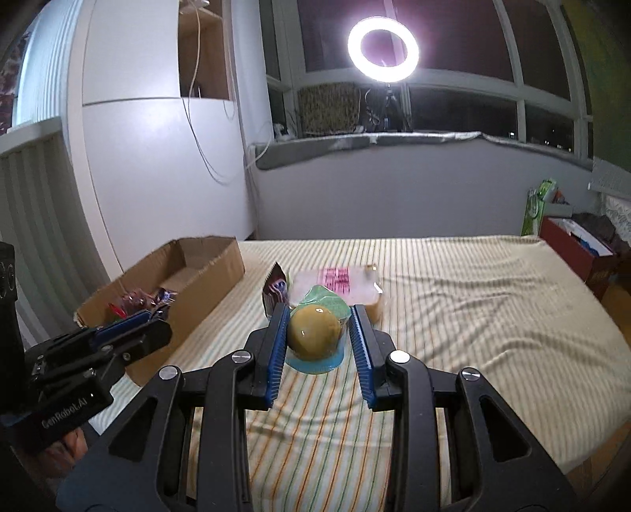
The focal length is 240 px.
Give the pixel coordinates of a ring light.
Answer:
(383, 49)

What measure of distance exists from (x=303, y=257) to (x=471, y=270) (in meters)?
0.27

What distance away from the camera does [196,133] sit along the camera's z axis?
568 mm

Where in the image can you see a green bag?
(536,213)

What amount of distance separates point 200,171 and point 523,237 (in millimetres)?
804

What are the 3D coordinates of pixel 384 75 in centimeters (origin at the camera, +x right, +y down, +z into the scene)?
(23.8, -61.2, 66.8)

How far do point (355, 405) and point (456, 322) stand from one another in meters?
0.14

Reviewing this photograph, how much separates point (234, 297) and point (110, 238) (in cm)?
28.9

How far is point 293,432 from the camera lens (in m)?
0.15

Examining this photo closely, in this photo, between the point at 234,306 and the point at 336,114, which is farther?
the point at 336,114

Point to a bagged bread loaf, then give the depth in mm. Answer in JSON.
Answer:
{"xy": [339, 282], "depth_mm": 279}

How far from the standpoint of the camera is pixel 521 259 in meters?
0.30

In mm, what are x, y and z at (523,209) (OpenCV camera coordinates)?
(800, -155, 679)

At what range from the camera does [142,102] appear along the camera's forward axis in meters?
0.36

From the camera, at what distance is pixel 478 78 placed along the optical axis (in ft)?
3.28

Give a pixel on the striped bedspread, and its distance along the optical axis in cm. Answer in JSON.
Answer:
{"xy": [473, 307], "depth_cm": 24.3}

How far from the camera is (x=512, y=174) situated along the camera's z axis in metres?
0.64

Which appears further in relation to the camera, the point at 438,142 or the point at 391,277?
the point at 438,142

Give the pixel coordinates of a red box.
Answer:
(572, 252)

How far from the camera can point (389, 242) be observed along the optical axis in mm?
422

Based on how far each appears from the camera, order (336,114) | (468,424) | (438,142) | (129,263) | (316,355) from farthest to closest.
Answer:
1. (336,114)
2. (438,142)
3. (129,263)
4. (316,355)
5. (468,424)

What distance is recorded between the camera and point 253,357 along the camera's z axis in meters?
0.07

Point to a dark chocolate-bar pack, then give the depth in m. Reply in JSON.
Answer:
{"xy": [276, 290], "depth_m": 0.248}
